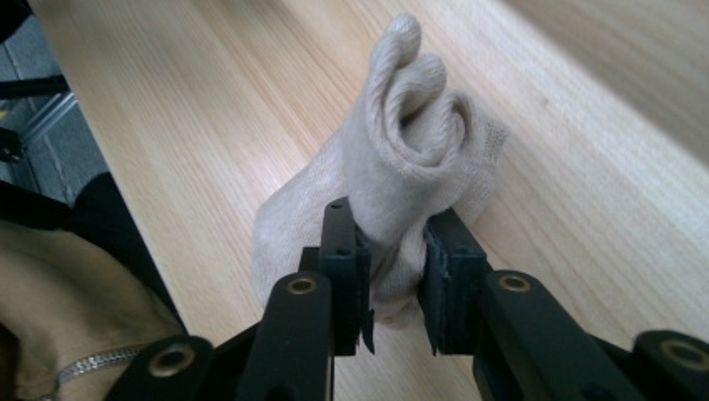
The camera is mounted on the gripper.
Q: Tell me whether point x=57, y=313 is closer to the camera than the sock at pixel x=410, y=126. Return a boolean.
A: False
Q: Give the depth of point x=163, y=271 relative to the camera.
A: It's 6.2 inches away.
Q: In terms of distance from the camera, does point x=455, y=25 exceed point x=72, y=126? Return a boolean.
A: False
